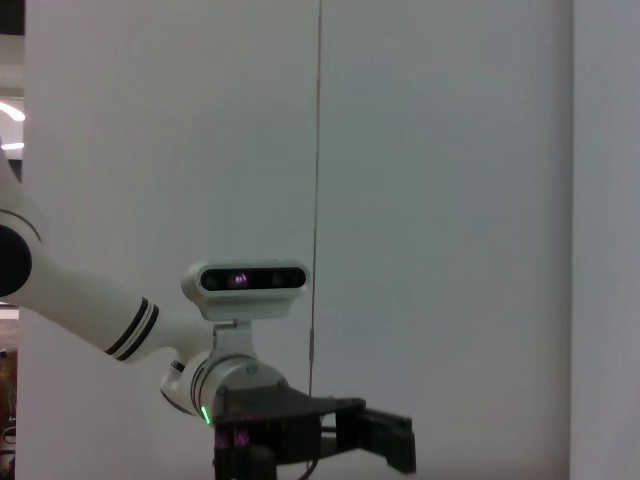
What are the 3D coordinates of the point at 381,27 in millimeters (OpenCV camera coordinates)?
(70, -274, 777)

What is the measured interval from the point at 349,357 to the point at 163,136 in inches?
14.40

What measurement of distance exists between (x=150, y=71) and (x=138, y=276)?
25.3cm

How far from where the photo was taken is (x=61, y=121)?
28.97 inches

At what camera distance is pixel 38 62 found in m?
0.731

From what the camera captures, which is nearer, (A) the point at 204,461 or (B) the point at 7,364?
(A) the point at 204,461

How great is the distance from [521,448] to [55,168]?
69.1cm

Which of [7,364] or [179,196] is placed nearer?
[179,196]

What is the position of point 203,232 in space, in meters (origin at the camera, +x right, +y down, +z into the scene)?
(-0.155, -0.012, 0.760)

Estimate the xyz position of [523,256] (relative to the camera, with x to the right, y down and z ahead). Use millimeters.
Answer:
(261, 19, 806)

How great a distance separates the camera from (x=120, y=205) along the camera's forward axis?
747mm

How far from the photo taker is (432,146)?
2.589 feet

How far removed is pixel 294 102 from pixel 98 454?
0.502 m

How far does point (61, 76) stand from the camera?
73.4cm

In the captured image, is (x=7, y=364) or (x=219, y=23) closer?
(x=219, y=23)

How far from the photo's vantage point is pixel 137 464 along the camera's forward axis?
76.2 centimetres

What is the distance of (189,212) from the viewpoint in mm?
757

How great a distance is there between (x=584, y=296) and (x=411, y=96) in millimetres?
336

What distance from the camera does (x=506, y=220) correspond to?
0.802 meters

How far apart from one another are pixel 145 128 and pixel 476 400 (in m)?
0.549

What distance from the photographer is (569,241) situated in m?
0.812
